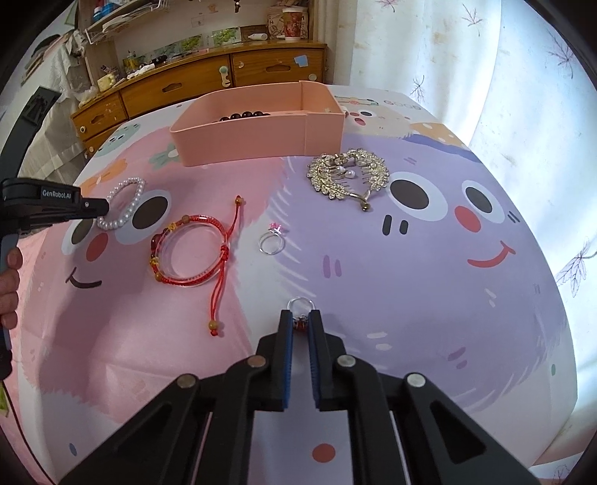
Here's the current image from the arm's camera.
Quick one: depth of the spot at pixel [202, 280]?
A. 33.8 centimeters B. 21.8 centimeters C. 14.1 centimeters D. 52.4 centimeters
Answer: C. 14.1 centimeters
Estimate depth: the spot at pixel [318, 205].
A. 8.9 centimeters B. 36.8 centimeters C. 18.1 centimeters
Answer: C. 18.1 centimeters
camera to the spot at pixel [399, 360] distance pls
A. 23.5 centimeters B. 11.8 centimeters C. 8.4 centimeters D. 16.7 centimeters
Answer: B. 11.8 centimeters
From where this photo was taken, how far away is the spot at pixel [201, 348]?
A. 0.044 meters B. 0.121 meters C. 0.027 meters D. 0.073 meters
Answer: B. 0.121 meters
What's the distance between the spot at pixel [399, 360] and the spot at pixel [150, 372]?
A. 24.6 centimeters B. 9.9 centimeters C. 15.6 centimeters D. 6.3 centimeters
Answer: C. 15.6 centimeters
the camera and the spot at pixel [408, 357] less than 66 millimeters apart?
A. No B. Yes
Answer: A. No
